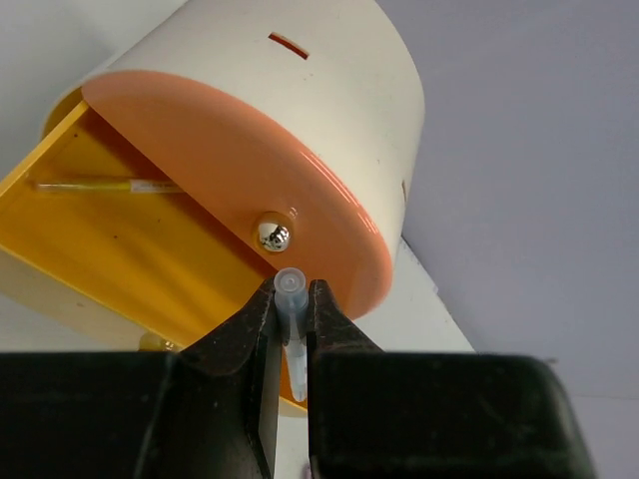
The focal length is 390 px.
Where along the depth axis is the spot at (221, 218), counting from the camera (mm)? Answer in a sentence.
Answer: The depth of the spot at (221, 218) is 225 mm.
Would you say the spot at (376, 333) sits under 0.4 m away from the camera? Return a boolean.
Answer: False
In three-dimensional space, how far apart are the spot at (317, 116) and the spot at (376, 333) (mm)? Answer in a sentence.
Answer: The distance separating the spot at (317, 116) and the spot at (376, 333) is roughly 470 mm.
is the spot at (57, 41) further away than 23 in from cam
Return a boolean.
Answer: False
